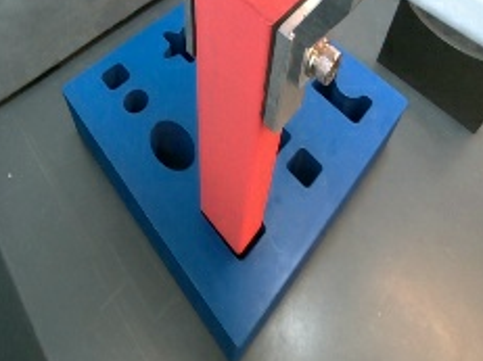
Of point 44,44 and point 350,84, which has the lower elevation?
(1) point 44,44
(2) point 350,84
1
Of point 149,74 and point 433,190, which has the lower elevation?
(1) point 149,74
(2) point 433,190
2
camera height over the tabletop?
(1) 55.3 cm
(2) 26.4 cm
2
